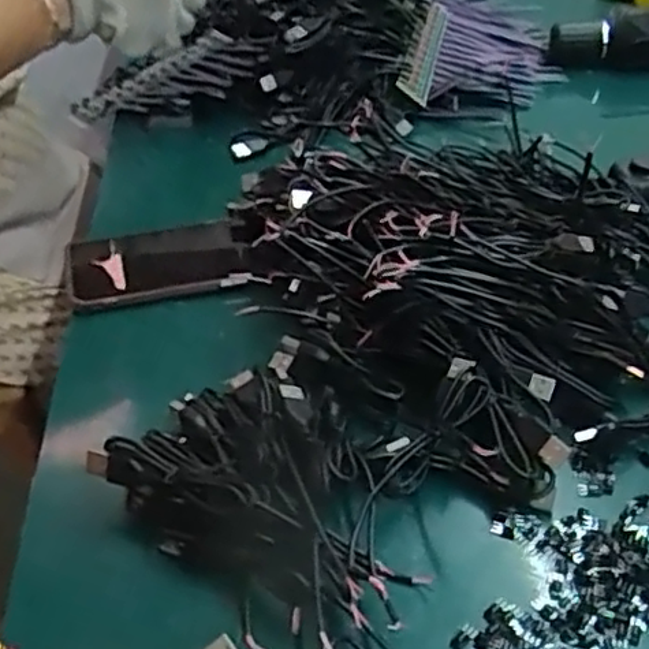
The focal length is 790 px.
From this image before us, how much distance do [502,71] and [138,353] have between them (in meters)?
0.466

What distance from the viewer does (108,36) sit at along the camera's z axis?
676 mm

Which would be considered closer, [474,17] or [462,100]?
[462,100]

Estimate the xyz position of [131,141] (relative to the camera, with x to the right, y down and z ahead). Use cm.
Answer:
(-16.8, -16.1, 74.0)

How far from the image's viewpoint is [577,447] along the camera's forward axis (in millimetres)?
393

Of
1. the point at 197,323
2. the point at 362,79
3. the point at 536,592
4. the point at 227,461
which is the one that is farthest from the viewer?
the point at 362,79

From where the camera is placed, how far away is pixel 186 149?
0.733m

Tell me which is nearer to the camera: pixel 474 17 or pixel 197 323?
pixel 197 323

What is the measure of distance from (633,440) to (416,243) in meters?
0.160

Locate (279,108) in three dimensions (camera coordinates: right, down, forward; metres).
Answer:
(-0.037, -0.186, 0.708)

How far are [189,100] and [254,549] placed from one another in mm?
491

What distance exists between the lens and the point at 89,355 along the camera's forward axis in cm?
51.7

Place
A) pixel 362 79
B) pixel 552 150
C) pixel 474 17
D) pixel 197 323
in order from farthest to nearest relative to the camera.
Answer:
pixel 474 17
pixel 362 79
pixel 552 150
pixel 197 323

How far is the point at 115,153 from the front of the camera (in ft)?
2.430

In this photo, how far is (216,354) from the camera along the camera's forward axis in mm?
497

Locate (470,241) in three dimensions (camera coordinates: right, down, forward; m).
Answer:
(0.083, -0.047, 0.442)

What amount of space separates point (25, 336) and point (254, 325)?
37.1cm

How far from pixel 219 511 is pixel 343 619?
0.074 metres

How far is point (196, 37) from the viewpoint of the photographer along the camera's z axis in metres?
0.793

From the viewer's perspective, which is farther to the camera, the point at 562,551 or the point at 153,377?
the point at 153,377

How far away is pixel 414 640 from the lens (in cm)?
32.2

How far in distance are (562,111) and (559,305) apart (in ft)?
1.472

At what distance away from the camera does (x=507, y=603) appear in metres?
0.330
